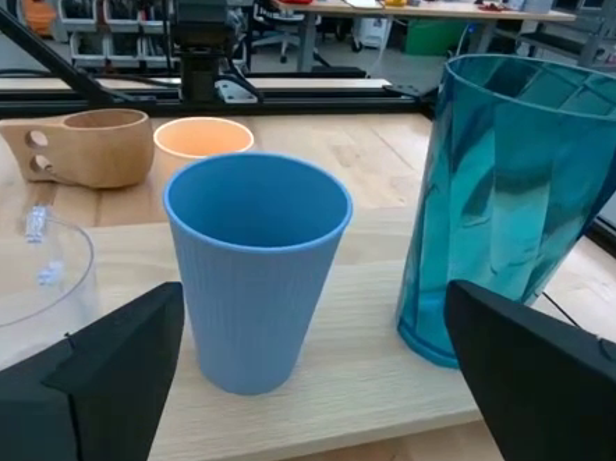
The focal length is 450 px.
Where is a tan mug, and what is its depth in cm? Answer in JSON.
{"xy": [87, 149], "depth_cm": 44.0}
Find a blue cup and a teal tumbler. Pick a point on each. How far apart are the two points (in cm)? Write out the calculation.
Blue cup: pixel (257, 205), depth ≈ 24.1 cm
Teal tumbler: pixel (544, 131), depth ≈ 16.8 cm
Difference across the image ≈ 11.3 cm
Depth difference = 24.1 - 16.8 = 7.3 cm
Total distance = √(difference across the image² + depth difference²) = √(11.3² + 7.3²) = 13.5 cm
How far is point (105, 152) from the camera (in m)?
0.443
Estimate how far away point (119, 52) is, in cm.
205.2
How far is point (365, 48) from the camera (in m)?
4.063
